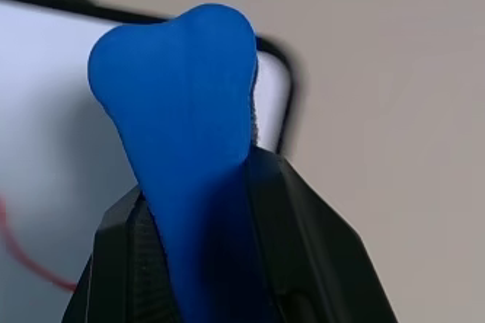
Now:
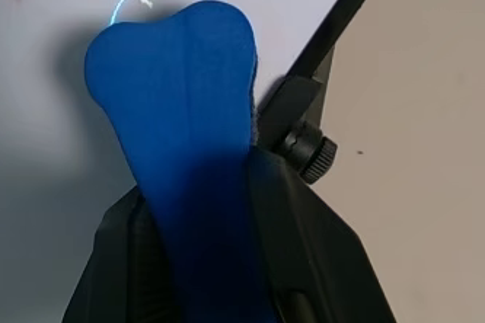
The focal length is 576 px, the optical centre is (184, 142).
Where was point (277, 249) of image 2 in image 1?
on the gripper
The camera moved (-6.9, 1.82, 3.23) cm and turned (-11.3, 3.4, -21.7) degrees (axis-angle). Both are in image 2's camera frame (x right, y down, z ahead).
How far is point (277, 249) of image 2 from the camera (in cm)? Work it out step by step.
Same point in image 1: it moves with the camera, so can't triangulate
Depth by eye ~ 9.1 cm
